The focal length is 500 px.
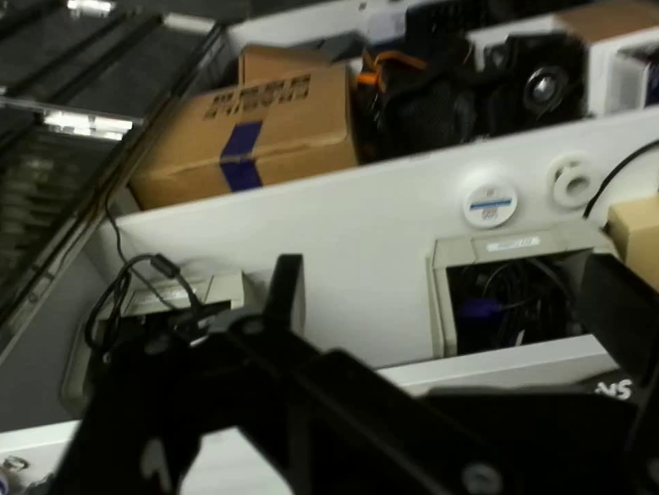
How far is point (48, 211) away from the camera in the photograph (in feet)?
2.02

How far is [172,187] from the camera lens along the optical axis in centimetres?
70.6

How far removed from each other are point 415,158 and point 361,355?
0.32m

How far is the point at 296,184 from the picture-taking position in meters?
0.62

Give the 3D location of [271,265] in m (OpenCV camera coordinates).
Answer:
(-0.076, 0.023, 0.677)

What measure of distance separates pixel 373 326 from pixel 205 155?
1.107 ft

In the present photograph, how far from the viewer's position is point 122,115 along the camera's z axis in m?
0.81

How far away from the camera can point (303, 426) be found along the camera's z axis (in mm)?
96

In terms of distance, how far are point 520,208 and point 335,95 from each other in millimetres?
332

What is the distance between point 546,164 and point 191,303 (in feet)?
1.48

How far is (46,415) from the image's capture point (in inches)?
22.45

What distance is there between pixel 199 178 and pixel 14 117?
12.47 inches

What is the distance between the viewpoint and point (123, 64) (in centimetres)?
98.7

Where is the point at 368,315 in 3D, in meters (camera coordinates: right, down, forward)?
(0.057, 0.097, 0.715)

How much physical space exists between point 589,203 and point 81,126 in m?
0.72

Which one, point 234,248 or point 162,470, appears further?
point 234,248

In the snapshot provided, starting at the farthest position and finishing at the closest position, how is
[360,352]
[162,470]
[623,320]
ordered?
[360,352] → [623,320] → [162,470]

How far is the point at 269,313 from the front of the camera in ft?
0.41

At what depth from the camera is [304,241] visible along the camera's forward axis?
2.151 feet

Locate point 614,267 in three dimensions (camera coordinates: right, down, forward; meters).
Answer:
(0.082, 0.006, 0.141)

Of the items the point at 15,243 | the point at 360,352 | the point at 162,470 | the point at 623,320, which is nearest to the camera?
the point at 162,470

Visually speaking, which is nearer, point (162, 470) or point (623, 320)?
point (162, 470)

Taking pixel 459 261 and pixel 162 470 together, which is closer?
pixel 162 470
